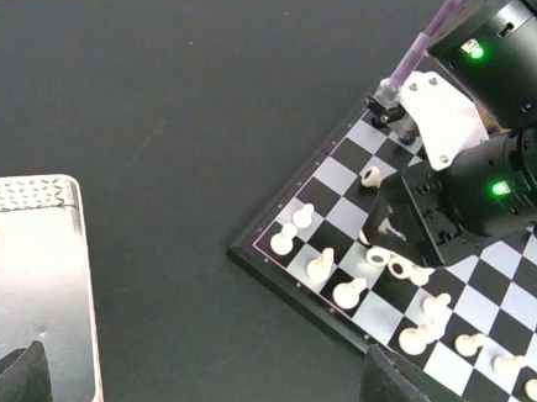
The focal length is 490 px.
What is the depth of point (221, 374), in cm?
35.1
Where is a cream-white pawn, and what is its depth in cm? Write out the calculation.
Location: (346, 292)
Opposite edges: (333, 300), (363, 290)
Size in the image = √((363 − 333)² + (300 − 290)²) = 32 px
True size ≈ 2.4 cm
Distance from the camera = focal length × true size ÷ size in the image = 490 × 2.4 ÷ 32 = 36.8 cm
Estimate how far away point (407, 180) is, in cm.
29.8
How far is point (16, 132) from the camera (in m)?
0.43
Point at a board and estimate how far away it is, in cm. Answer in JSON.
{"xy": [519, 292], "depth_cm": 40.7}
